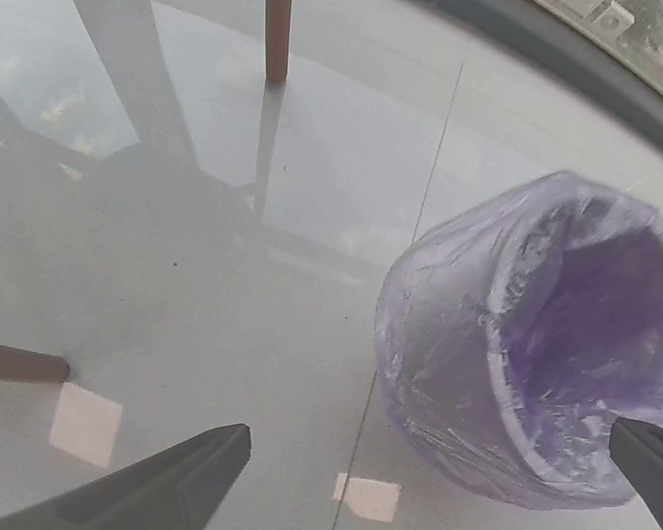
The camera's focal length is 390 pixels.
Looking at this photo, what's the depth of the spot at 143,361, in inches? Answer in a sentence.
Along the camera's viewing axis, the spot at 143,361 is 15.6 inches out.
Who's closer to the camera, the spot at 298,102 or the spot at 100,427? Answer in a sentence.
Weighing the spot at 298,102 against the spot at 100,427 for camera distance, the nearer is the spot at 100,427.
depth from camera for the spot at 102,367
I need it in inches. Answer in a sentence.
The range from the camera to the spot at 102,367 is 15.3 inches.
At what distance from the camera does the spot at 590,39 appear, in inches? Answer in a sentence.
Seen from the camera, the spot at 590,39 lies at a depth of 21.3 inches.
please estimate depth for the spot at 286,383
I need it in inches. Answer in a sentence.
The z-distance from the camera to the spot at 286,383 is 16.4 inches.
